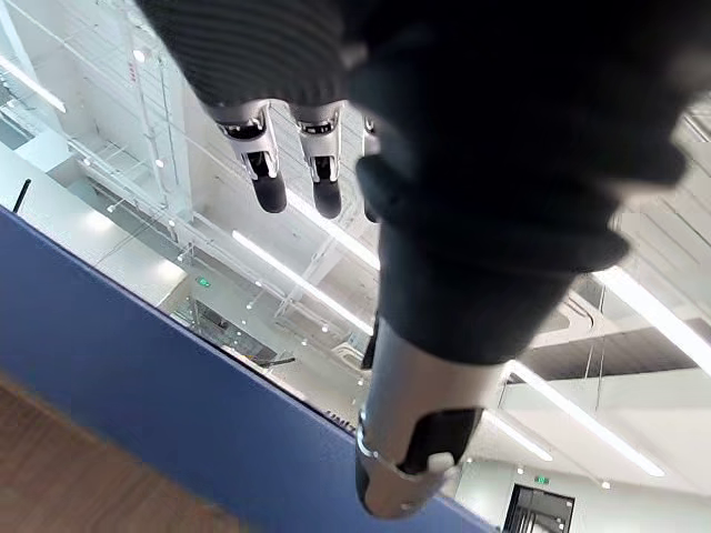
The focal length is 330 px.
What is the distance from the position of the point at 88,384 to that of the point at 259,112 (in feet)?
0.497

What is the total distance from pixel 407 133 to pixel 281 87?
3.6 cm

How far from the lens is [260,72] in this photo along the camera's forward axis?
0.070 m

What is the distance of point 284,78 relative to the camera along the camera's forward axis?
0.071 meters

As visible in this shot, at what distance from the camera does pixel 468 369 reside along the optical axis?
2.68 inches

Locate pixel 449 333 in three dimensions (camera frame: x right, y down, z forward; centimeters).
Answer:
(1.6, 1.1, 6.6)

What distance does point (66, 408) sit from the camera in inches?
6.07

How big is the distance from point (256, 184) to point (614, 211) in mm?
153

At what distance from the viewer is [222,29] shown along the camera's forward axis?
0.200 feet

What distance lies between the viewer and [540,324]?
0.224ft

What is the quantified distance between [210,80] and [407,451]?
0.314 feet

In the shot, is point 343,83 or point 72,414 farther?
point 72,414

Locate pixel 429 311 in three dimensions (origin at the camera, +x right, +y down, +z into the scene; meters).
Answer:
(0.012, 0.007, 0.065)

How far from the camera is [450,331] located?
0.215 ft

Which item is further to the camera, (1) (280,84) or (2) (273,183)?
(2) (273,183)

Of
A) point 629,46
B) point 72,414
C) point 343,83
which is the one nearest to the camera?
point 629,46

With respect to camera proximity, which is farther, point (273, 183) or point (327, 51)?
point (273, 183)

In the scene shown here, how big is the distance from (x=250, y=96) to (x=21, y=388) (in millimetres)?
178

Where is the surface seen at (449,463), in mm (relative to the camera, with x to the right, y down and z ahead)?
(21, 46, 84)

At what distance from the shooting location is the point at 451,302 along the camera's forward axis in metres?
0.063

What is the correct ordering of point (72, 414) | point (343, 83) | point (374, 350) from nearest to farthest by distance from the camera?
point (343, 83) → point (374, 350) → point (72, 414)

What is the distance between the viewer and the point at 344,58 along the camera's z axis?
0.197 ft

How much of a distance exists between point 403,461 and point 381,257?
51 millimetres
